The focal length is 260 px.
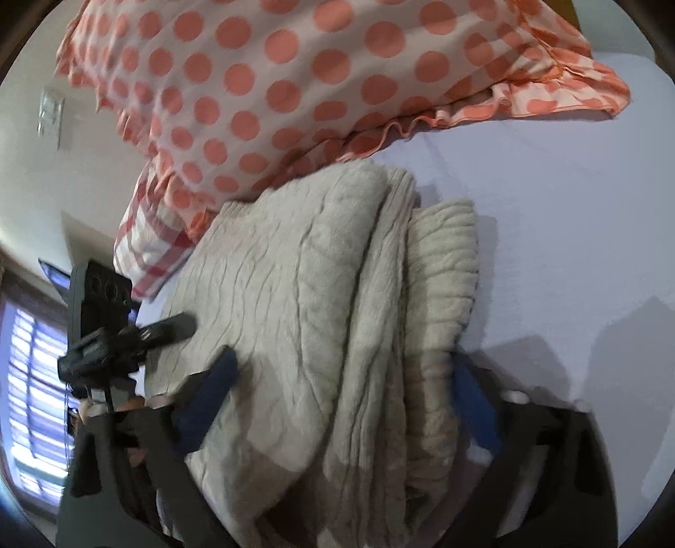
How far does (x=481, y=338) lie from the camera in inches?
4.08

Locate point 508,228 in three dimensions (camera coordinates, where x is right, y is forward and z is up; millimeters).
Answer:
(87, 112, 26)

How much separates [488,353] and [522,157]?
11.7cm

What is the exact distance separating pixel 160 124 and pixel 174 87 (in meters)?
0.05

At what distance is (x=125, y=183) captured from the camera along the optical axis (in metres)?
0.41

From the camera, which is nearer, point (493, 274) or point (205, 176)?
point (493, 274)

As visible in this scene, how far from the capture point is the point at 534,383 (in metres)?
0.08

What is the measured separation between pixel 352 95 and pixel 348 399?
20.1cm

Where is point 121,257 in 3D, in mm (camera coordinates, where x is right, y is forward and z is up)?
(-459, 410, 45)

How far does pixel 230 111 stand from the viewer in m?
0.18

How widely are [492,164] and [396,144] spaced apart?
3.27 inches

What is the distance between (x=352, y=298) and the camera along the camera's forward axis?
11.2 cm

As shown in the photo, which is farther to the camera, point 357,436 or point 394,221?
point 394,221

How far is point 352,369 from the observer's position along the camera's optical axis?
9.6cm

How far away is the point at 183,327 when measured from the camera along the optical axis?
0.16 metres

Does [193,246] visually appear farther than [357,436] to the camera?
Yes

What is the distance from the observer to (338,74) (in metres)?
0.15

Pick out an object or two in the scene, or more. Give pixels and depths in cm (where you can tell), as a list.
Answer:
- red checked cloth (147, 249): 34.7 cm
- window (30, 379)
